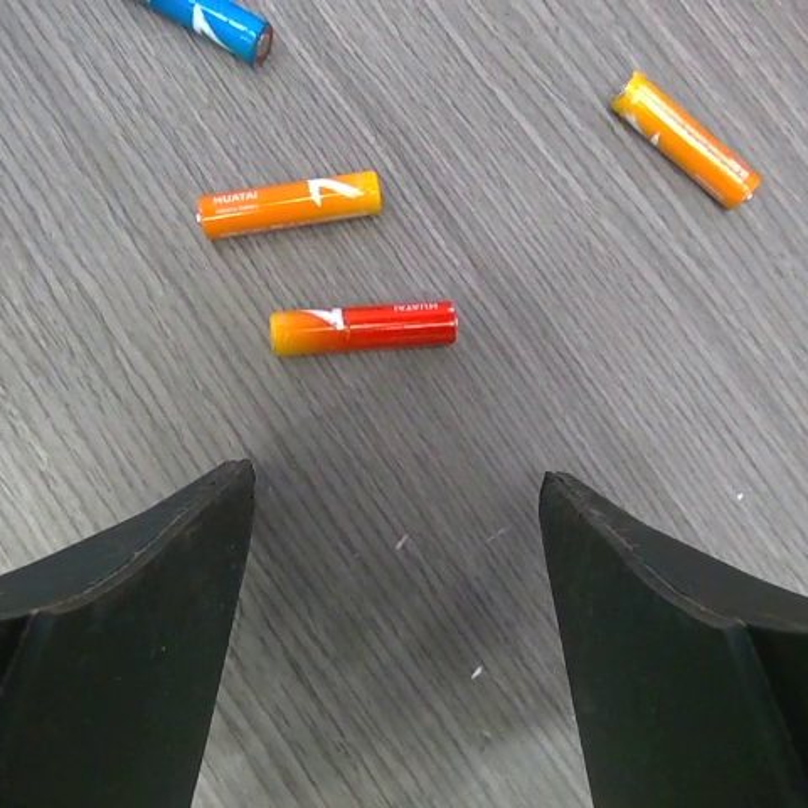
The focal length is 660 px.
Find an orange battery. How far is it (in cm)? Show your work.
Pixel: (657, 116)
Endpoints: (623, 87), (750, 198)
Apparent span = √((750 − 623)² + (198 − 87)²) = 169 px
Actual span ≈ 4.3 cm
Distance = focal length × actual span ÷ apparent span = 660 × 4.3 ÷ 169 = 16.8 cm
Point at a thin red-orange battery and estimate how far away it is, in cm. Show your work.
Pixel: (300, 332)
Endpoints: (272, 335), (456, 322)
Apparent span = √((456 − 272)² + (335 − 322)²) = 184 px
Actual span ≈ 4.3 cm
Distance = focal length × actual span ÷ apparent span = 660 × 4.3 ÷ 184 = 15.4 cm
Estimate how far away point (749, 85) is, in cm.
17.9
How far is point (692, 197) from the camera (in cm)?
17.3
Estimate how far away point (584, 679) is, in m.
0.113
